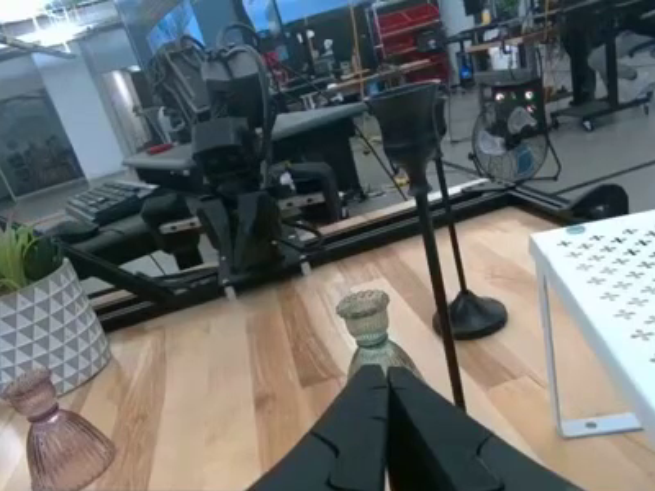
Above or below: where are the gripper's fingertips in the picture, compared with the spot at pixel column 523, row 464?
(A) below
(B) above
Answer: (B) above
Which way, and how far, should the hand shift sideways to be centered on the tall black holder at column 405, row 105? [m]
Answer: right 0.017 m
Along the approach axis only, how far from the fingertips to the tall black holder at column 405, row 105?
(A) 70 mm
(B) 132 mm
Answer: (B) 132 mm
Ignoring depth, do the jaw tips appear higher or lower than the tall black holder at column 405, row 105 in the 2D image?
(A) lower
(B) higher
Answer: (A) lower
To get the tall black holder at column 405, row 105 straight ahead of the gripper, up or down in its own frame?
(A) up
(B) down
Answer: (A) up
